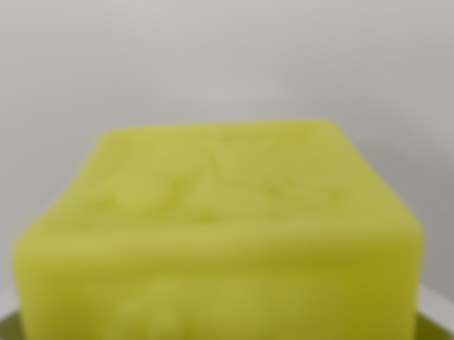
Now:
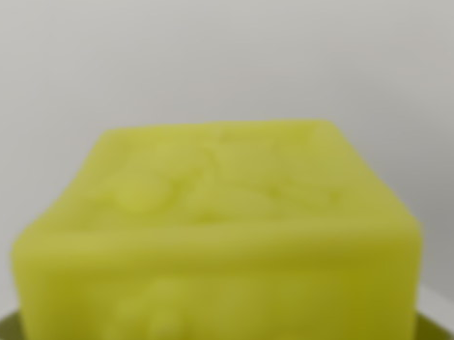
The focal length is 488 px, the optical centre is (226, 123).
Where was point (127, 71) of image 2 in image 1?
[5, 176]
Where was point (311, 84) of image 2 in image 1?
[415, 202]
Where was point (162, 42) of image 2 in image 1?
[82, 113]
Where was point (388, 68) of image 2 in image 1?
out of view
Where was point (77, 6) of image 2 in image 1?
out of view
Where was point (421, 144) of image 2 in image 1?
out of view
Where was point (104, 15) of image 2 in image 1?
out of view
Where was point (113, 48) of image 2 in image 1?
out of view
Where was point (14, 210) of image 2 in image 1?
out of view
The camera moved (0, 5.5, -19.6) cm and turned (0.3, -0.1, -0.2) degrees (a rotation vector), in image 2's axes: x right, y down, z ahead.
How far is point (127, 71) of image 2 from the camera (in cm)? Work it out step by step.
In image 1: (5, 176)
Lens distortion: small
Without the rotation = (5, 176) rotated by (-0.3, 0.1, 0.2) degrees = (6, 178)
Parallax in x = 6 - 127 = -121 px
Pixels from centre = 6 - 226 = -220 px
Depth = (focal length * move right - pixels from centre * move ahead) / parallax = (488 * 0 - (-220) * (-19.6)) / (-121) = (0 - 4312) / (-121) = -4312 / (-121) = 35.6 cm
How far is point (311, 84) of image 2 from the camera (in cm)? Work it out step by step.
In image 1: (415, 202)
Lens distortion: small
Without the rotation = (415, 202) rotated by (-0.3, 0.1, 0.2) degrees = (416, 205)
Parallax in y = 205 - 84 = 121 px
Pixels from centre = 205 - 123 = 82 px
Depth = (focal length * move down - pixels from centre * move ahead) / parallax = (488 * 5.5 - 82 * (-19.6)) / 121 = (2684 - (-1607.2)) / 121 = 4291.2 / 121 = 35.5 cm
